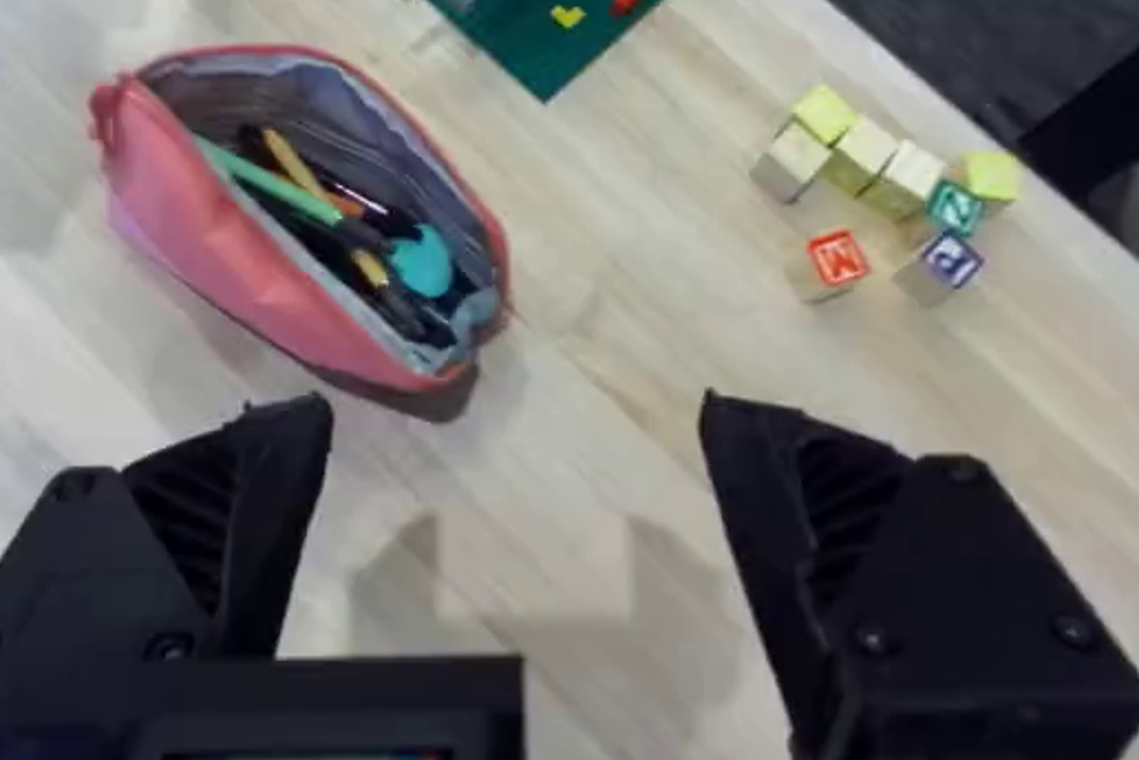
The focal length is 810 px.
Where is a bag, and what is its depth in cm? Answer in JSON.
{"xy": [232, 244], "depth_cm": 38.0}
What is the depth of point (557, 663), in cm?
41.8
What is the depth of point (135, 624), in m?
0.109
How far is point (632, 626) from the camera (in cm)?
42.6
